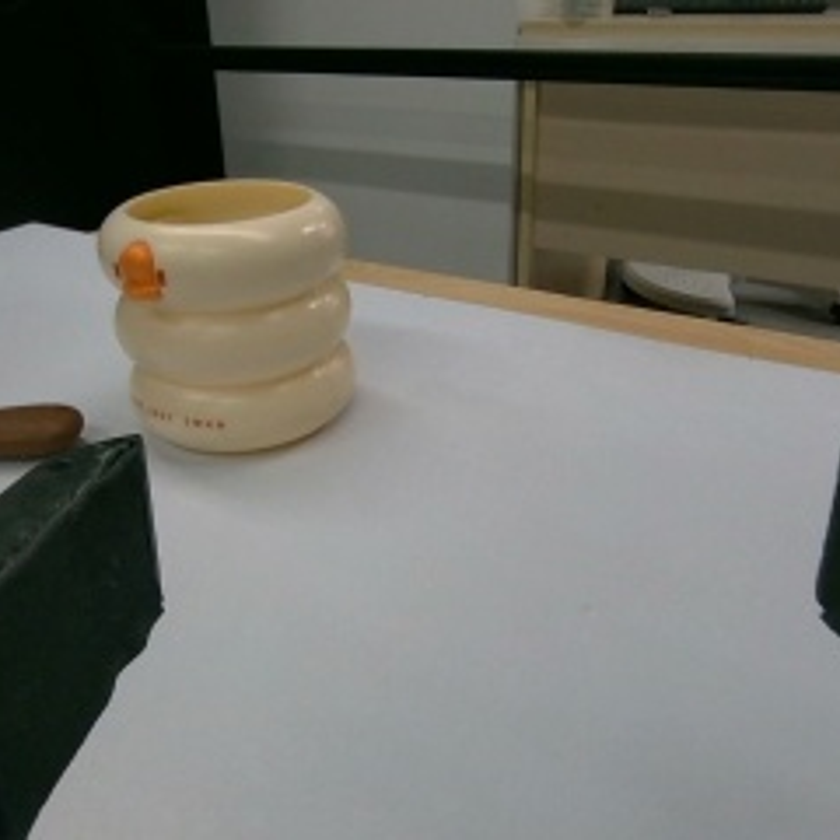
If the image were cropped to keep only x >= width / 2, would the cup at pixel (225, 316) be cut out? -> yes
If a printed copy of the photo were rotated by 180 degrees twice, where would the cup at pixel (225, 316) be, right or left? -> left
